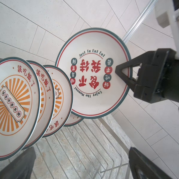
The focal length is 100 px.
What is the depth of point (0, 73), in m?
0.217
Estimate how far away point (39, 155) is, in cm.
26.2
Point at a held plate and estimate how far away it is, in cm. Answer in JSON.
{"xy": [93, 72], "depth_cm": 25.2}
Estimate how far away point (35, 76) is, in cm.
17.5
